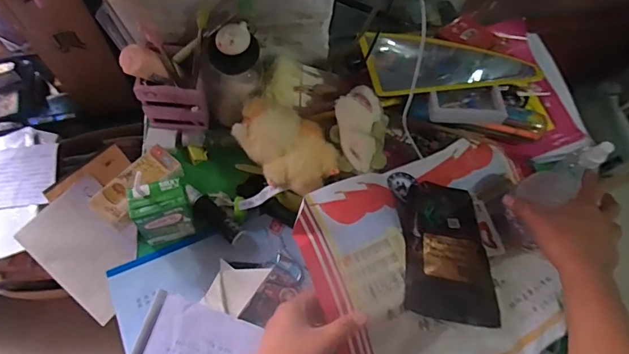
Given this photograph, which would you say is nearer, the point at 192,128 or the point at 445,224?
the point at 445,224

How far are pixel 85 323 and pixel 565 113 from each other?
1.239m

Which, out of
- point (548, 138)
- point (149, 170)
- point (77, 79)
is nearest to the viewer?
point (149, 170)

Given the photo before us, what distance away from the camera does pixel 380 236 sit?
49.0 cm

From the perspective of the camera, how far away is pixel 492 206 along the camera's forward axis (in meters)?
0.597

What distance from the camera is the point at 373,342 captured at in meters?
0.476

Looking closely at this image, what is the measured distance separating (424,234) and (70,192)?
0.733 metres

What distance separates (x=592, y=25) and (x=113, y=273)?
118.6 centimetres

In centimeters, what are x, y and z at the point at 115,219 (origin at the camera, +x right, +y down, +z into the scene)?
(-25.2, 5.2, 55.5)

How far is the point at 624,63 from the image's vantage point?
125.7cm

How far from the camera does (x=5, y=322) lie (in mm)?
1185

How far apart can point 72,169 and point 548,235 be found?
879mm

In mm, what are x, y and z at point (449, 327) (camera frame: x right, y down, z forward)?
(138, 154, 490)

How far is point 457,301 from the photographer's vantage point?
0.493 meters

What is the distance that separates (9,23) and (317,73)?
679mm

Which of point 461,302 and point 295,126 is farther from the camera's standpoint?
point 295,126

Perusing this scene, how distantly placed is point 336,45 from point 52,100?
31.88 inches

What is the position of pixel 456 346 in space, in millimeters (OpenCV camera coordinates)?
(148, 178, 502)

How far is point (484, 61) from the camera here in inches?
34.93

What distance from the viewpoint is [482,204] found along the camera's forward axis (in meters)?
0.590

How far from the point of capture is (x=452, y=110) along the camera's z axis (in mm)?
569

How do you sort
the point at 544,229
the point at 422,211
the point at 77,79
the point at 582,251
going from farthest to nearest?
the point at 77,79 > the point at 422,211 > the point at 544,229 > the point at 582,251

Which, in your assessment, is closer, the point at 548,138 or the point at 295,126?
the point at 295,126
